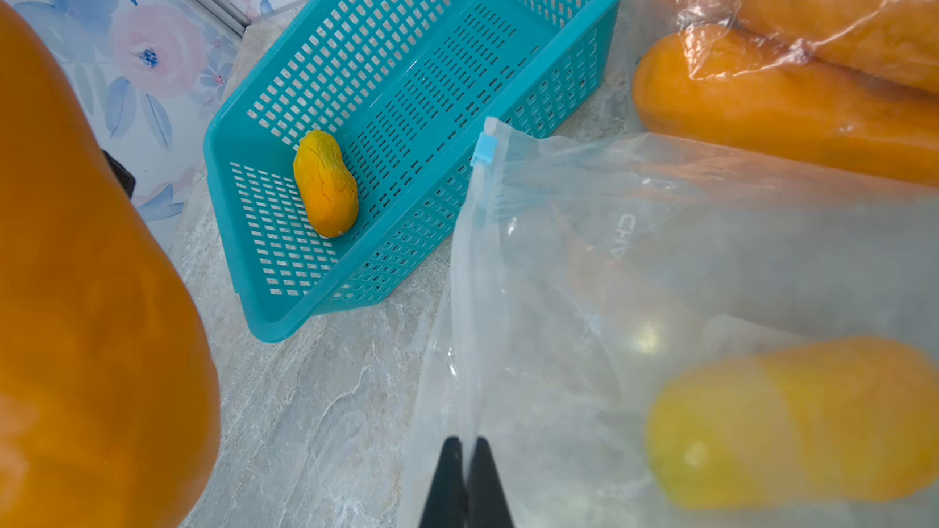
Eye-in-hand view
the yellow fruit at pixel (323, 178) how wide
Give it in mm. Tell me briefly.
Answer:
The true width of the yellow fruit at pixel (323, 178) is 52 mm.
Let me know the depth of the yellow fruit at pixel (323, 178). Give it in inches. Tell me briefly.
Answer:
The yellow fruit at pixel (323, 178) lies at roughly 14.8 in from the camera.
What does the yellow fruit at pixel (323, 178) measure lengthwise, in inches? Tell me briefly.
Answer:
At its longest, the yellow fruit at pixel (323, 178) measures roughly 4.5 in.
